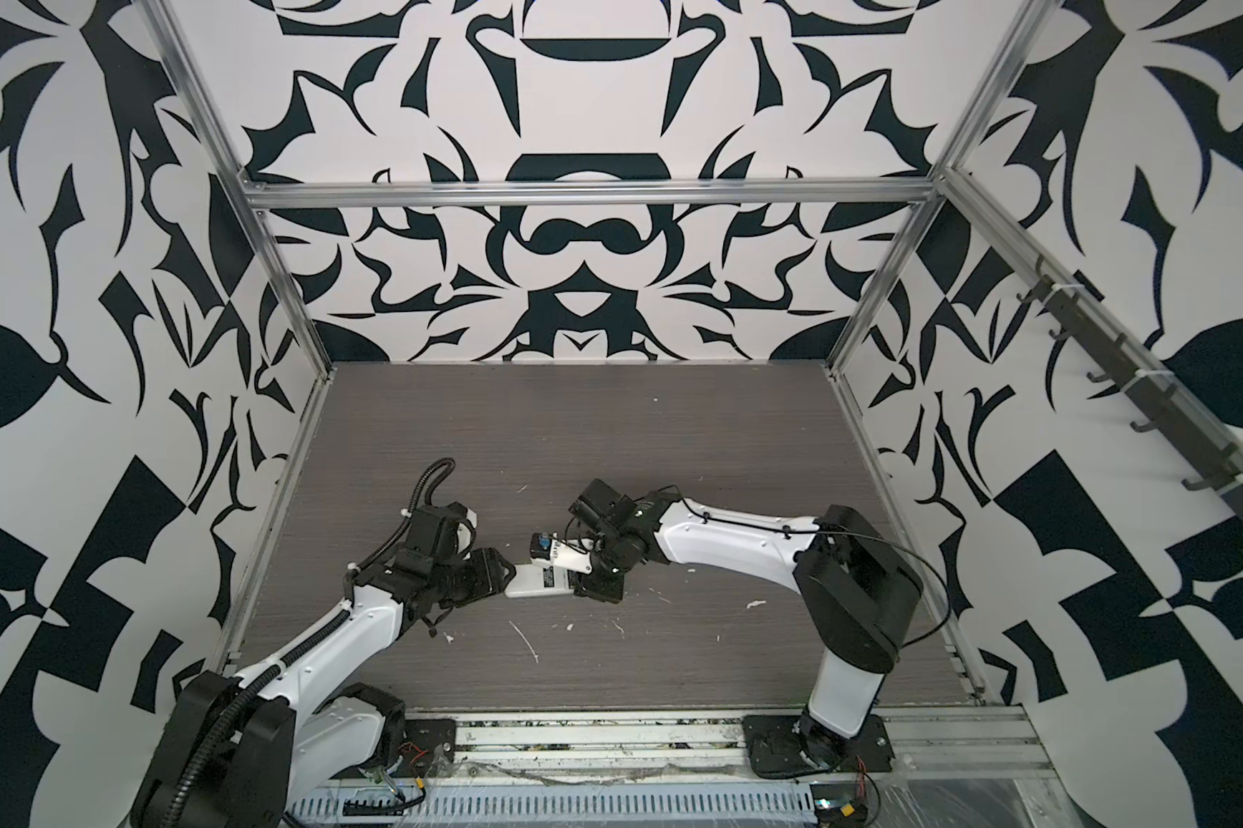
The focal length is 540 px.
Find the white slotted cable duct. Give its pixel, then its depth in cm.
(766, 799), 72.3 cm
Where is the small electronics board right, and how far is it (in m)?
(842, 810), 0.717 m
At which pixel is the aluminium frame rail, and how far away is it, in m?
(604, 195), 0.935 m
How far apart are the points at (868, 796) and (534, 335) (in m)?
0.976
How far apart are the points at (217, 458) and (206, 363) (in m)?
0.160
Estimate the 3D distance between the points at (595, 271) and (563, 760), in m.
0.849
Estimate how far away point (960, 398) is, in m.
0.902
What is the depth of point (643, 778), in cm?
73.4
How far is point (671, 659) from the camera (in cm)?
84.5
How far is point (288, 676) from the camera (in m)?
0.462
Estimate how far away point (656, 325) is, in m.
1.199
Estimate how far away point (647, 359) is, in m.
1.276
